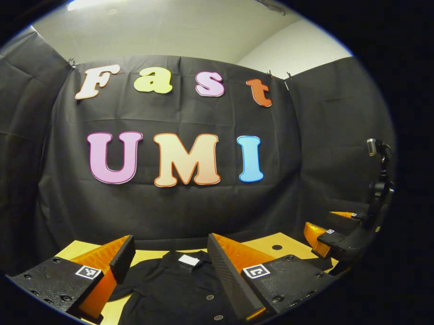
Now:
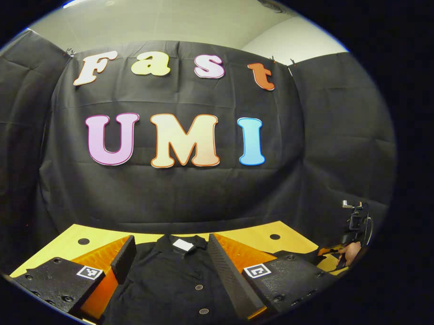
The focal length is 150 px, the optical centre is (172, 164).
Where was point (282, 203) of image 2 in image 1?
[281, 215]
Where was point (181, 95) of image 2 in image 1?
[183, 114]
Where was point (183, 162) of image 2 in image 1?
[186, 181]
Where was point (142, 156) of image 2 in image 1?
[145, 175]
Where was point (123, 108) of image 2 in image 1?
[126, 126]
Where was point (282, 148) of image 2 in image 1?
[279, 163]
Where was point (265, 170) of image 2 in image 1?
[264, 185]
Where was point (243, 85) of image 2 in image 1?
[242, 103]
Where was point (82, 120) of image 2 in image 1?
[83, 137]
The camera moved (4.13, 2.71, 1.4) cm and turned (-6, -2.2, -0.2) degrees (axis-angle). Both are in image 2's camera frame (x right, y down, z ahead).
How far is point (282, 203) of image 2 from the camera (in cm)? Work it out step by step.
In image 1: (281, 215)
Lens distortion: too large to triangulate
Depth ≈ 74.7 cm
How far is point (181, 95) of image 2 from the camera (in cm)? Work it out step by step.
In image 1: (183, 114)
Lens distortion: too large to triangulate
Depth ≈ 70.5 cm
